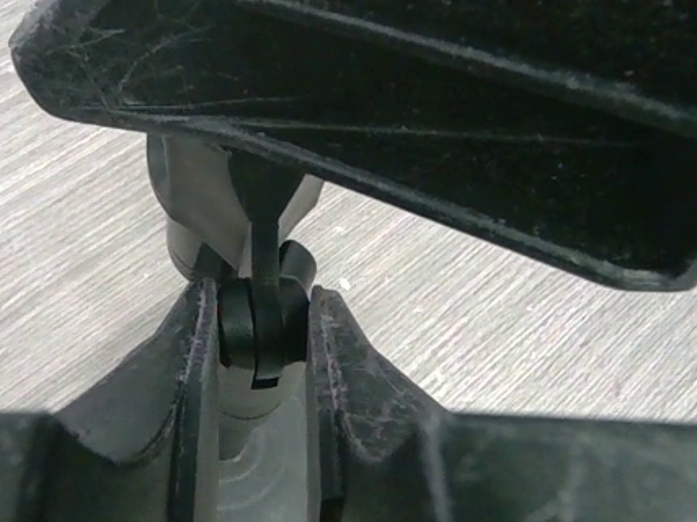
- the spot at (271, 304) depth estimate: 13.1 cm
- the spot at (632, 318) z distance from camera: 37.3 cm
- the spot at (441, 310) z distance from camera: 35.3 cm
